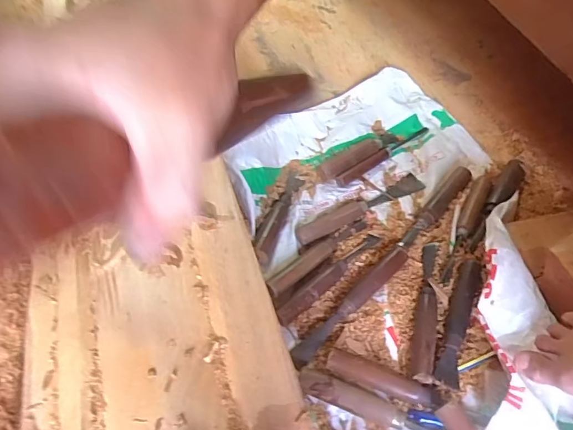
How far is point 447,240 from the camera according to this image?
656mm

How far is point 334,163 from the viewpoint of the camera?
29.40 inches

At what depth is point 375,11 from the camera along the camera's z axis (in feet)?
3.50

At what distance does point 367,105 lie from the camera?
0.85 metres

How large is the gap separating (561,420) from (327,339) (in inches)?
10.62

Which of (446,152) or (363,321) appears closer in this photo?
(363,321)

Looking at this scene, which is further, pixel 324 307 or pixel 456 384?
pixel 324 307

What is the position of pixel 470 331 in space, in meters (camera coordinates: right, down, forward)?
(0.238, 0.151, 0.566)

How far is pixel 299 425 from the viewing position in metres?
0.39

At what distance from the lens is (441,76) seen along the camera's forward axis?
923 millimetres

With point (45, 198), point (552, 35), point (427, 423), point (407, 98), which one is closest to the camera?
point (45, 198)

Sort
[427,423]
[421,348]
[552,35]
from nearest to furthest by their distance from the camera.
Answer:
[427,423], [421,348], [552,35]

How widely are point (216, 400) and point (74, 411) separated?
0.425 ft

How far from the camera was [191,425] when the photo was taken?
1.201ft

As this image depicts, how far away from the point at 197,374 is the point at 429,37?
93.2 cm

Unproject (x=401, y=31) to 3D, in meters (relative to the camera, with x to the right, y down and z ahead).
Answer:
(0.271, -0.433, 1.031)

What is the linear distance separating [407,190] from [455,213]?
9.0 cm

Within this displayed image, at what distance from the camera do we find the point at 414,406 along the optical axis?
51.3 cm

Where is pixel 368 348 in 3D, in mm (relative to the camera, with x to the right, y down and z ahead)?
(108, 175, 573)

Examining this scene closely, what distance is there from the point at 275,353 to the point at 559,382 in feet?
0.90

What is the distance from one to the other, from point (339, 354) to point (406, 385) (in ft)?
0.28

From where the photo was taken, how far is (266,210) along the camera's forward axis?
0.71 metres
